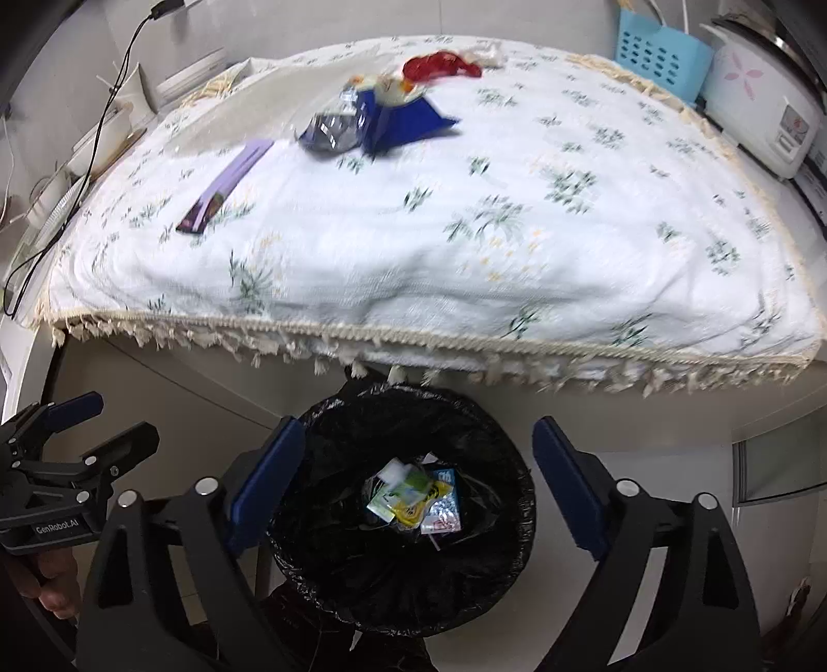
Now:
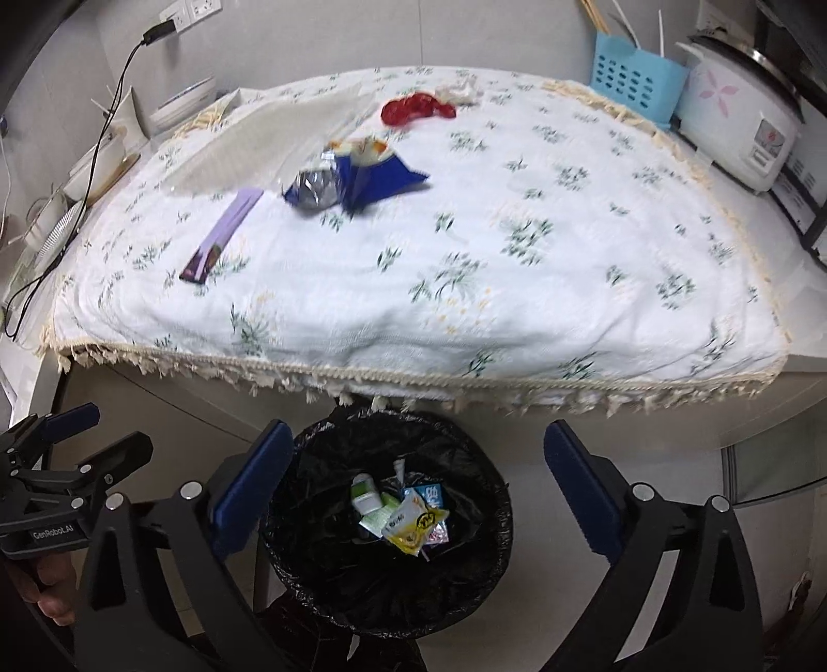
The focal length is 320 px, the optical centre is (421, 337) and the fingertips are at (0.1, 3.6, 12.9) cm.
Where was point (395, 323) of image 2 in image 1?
[426, 267]
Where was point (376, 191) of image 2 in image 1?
[402, 133]
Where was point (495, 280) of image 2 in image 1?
[544, 224]
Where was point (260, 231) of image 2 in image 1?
[268, 177]
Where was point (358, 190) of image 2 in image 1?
[382, 130]
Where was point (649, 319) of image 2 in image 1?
[703, 282]
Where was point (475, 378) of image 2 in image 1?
[515, 341]
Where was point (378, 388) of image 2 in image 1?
[398, 356]
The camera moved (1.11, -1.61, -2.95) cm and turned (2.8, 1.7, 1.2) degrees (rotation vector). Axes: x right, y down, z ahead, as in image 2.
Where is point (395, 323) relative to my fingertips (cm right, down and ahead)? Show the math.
Match in image 1: (426, 267)
Lens distortion: small
Corrected for the turn = (426, 267) rotated by (-2.8, -1.7, -1.2) degrees = (415, 283)
Shift in y = 283 - 323 = -40 px
Pixels from centre = 283 - 337 = -54 px
Depth = (focal length * move down - pixels from centre * move ahead) / shift = (320 * (-1.61) - (-54) * (-2.95)) / (-40) = (-515.2 - 159.3) / (-40) = -674.5 / (-40) = 16.9 cm
Right of the camera = (x - centre x) * depth / focal length = (395 - 421) * 16.9 / 320 = -1.4 cm
Down from the camera = (y - centre y) * depth / focal length = (323 - 337) * 16.9 / 320 = -0.7 cm
From the fingertips = (right, down, depth) - fingertips = (-1.4, -0.7, 16.9) - (0.1, 3.6, 12.9) = (-1.5, -4.3, 4.0) cm
Is that point where the fingertips would close? no
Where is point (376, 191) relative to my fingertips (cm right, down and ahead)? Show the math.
Match in image 1: (402, 133)
Lens distortion: too large to triangulate
Estimated depth: about 20.1 cm
Right of the camera: about -3.1 cm
Down from the camera: about -10.0 cm
From the fingertips = (right, down, depth) - fingertips = (-3.1, -10.0, 20.1) - (0.1, 3.6, 12.9) = (-3.2, -13.6, 7.2) cm
Is that point where the fingertips would close? no
